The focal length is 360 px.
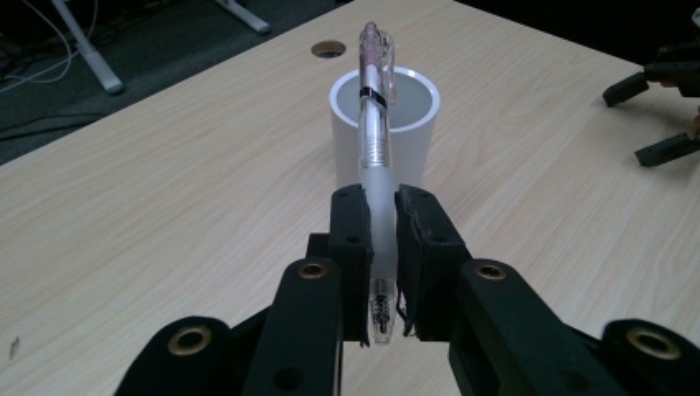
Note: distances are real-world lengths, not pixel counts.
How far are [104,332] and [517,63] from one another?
539 millimetres

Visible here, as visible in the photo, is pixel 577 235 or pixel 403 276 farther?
pixel 577 235

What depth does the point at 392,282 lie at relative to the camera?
94mm

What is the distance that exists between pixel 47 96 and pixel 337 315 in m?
1.897

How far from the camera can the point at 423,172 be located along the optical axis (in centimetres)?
32.3

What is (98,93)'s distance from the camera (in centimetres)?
145.4

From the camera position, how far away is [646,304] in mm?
268

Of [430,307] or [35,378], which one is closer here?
[430,307]

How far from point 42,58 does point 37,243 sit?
1.860 m

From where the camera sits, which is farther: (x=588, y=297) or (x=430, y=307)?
(x=588, y=297)

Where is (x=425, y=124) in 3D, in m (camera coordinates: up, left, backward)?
(0.053, -0.056, -0.260)

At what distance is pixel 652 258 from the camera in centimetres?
29.2

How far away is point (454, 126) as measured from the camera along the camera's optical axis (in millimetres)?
399

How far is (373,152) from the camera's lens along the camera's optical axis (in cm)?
11.8

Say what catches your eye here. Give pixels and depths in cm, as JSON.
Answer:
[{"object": "pen", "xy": [375, 124], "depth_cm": 12.7}]

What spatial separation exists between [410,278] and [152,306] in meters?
0.259

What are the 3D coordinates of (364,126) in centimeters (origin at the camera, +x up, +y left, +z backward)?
(2.6, -0.6, -12.9)

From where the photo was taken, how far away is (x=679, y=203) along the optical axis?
0.327 m
